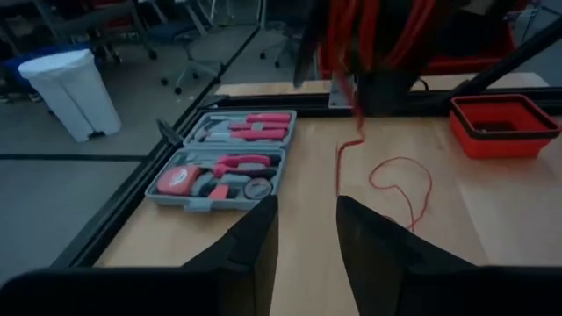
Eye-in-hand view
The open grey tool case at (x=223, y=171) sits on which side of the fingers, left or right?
Left
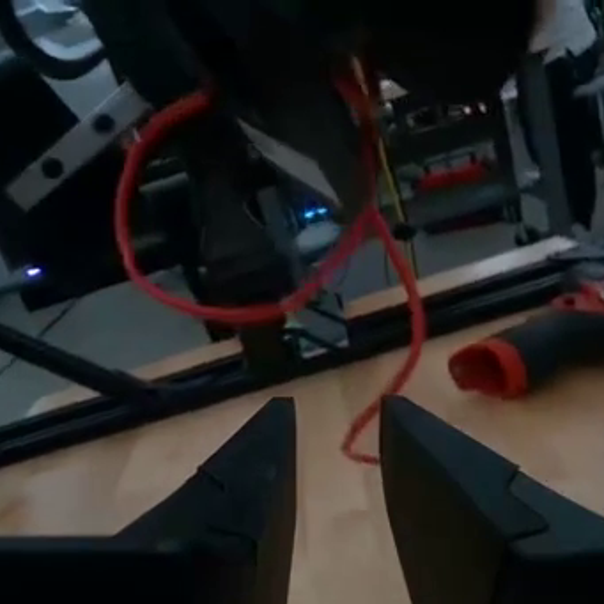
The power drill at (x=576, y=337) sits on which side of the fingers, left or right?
Right
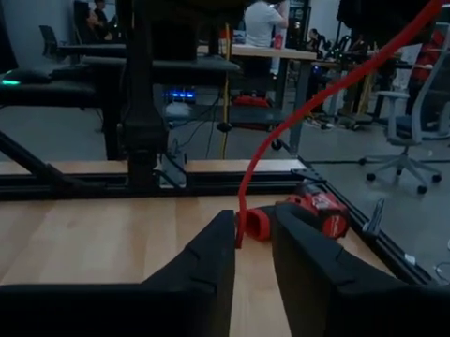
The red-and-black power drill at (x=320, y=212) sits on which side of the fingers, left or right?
Right
